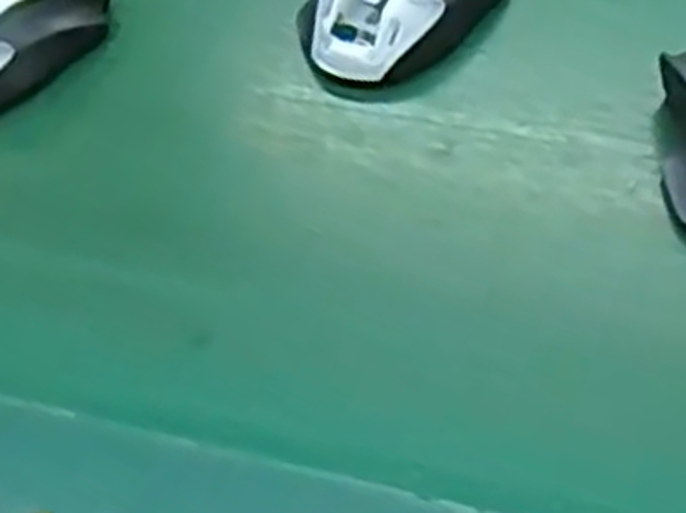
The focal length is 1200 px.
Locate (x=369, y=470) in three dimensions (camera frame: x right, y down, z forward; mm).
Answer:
(11, 84, 470)

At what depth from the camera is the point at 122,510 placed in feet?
1.350

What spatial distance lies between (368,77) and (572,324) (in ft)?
0.495

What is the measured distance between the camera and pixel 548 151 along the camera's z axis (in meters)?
0.503

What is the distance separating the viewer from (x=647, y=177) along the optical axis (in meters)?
0.486

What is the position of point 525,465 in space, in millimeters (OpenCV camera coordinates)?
(71, 81, 464)

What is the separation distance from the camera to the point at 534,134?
51.4 centimetres

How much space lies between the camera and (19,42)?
555mm

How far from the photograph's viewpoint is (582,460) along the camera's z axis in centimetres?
46.4

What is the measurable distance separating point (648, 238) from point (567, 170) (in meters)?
0.045

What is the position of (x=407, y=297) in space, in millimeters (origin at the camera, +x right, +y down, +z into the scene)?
(26, 16, 483)

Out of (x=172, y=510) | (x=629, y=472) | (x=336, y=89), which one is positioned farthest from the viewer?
(x=336, y=89)

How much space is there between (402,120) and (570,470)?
169mm

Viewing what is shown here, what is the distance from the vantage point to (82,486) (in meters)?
0.420

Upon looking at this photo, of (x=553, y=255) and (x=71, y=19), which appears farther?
(x=71, y=19)

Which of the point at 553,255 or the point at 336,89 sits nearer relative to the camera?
the point at 553,255

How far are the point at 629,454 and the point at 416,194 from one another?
0.136 m

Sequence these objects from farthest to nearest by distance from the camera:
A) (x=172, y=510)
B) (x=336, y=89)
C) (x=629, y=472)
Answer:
(x=336, y=89), (x=629, y=472), (x=172, y=510)

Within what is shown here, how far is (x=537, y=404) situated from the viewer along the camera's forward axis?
46.7cm

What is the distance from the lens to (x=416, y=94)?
0.544 meters

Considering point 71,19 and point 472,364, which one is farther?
point 71,19

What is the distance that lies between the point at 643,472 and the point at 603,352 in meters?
0.049

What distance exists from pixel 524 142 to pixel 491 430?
0.126m
